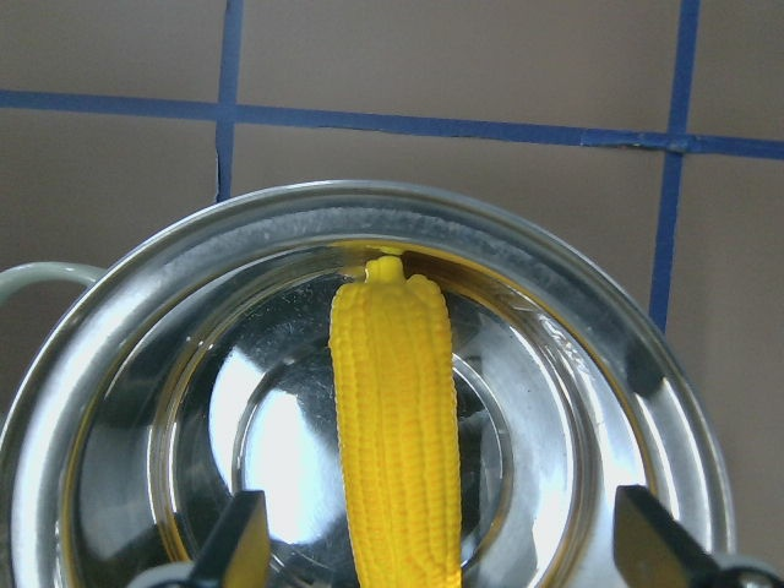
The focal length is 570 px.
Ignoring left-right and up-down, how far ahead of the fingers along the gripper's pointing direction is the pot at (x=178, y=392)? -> 9 cm
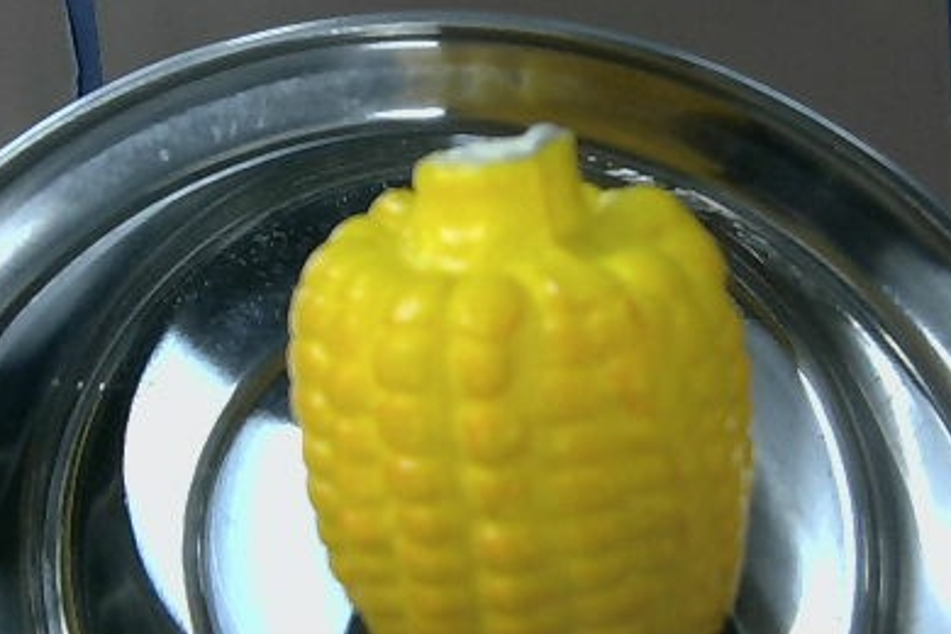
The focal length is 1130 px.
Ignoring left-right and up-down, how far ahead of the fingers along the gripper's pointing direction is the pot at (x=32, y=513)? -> 9 cm
